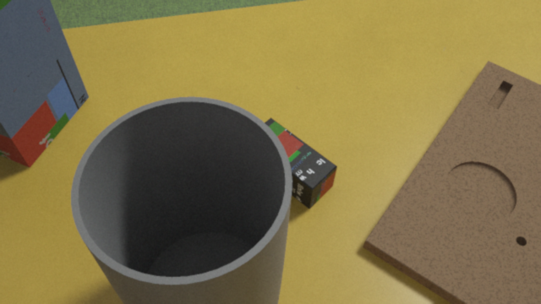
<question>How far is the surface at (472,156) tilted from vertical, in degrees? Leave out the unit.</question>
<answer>90</answer>
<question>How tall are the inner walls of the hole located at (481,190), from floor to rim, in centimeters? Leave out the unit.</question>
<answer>0.3</answer>
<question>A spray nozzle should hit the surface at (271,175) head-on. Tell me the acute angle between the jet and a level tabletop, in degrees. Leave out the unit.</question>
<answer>0</answer>
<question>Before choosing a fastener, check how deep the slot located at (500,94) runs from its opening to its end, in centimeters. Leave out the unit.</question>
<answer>0.7</answer>
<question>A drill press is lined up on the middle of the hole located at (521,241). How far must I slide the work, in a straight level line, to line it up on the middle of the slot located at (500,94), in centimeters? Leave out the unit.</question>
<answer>12.6</answer>
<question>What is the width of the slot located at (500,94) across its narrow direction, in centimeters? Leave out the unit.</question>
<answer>0.8</answer>
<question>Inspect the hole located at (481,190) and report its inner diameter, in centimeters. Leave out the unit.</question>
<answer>4.7</answer>
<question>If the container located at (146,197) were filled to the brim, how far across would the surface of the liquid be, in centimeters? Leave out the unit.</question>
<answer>8.3</answer>
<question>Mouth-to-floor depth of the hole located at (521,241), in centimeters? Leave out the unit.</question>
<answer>0.6</answer>
